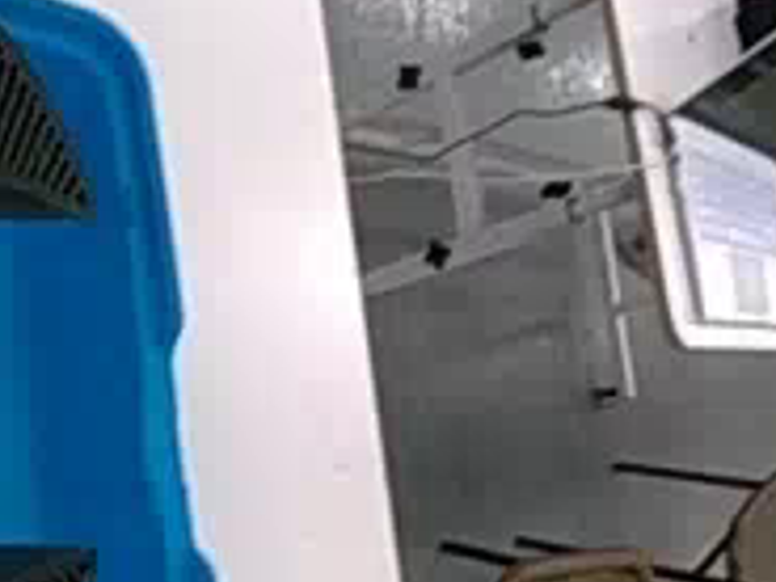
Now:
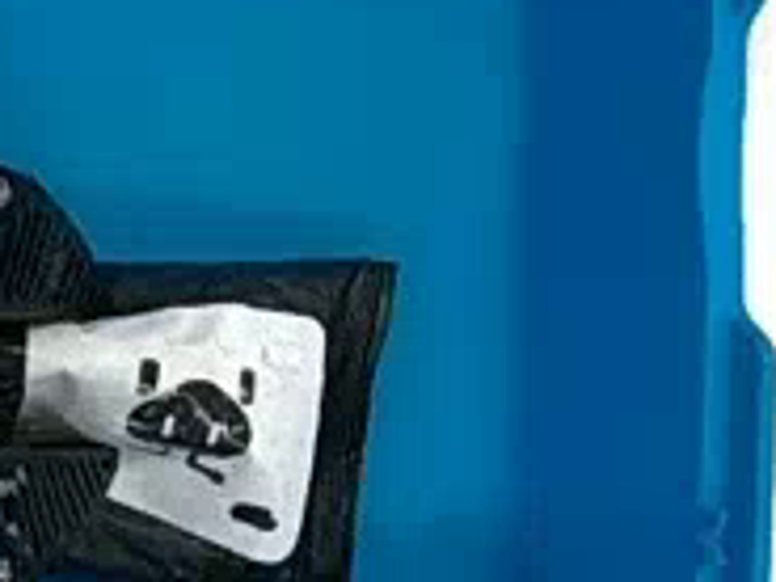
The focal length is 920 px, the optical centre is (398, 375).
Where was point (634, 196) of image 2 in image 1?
[111, 474]
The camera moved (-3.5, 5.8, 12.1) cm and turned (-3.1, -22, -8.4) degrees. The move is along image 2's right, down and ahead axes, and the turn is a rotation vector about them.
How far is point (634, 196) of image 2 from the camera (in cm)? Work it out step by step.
Same point in image 1: (111, 474)
Lens distortion: small
Corrected for the turn = (111, 474) rotated by (3.1, 22, 8.4) degrees = (465, 405)
Shift in y = 405 - 196 = 209 px
Pixels from centre = 405 - 375 = 30 px
Depth = (focal length * move down - pixels from centre * move ahead) / shift = (920 * 5.8 - 30 * 12.1) / 209 = (5336 - 363) / 209 = 4973 / 209 = 23.8 cm
